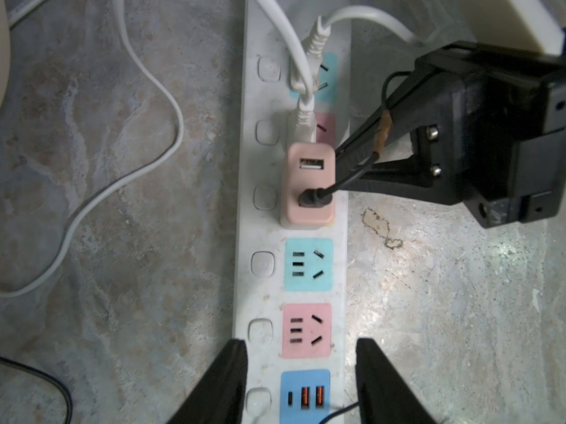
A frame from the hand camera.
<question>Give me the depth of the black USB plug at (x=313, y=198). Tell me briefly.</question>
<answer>About 112 mm.</answer>
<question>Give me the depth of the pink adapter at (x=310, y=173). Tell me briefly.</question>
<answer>About 118 mm.</answer>
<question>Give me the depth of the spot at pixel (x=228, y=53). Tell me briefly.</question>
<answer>About 193 mm.</answer>
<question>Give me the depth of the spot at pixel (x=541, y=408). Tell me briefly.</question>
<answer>About 200 mm.</answer>
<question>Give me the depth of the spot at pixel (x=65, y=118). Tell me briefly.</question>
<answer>About 181 mm.</answer>
